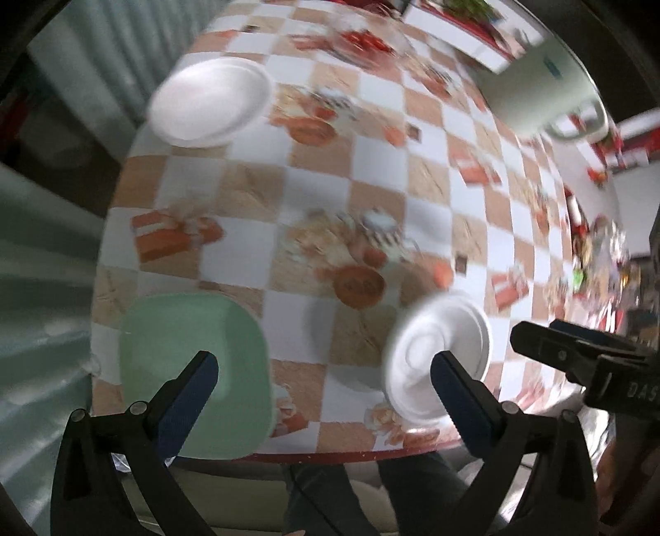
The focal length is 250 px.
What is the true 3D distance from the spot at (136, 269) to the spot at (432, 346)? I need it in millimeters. about 322 millimetres
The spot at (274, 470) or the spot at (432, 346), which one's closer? the spot at (432, 346)
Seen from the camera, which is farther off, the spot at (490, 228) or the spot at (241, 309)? the spot at (490, 228)
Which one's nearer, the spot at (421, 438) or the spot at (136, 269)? the spot at (136, 269)
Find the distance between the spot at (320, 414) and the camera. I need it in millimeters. about 234 millimetres
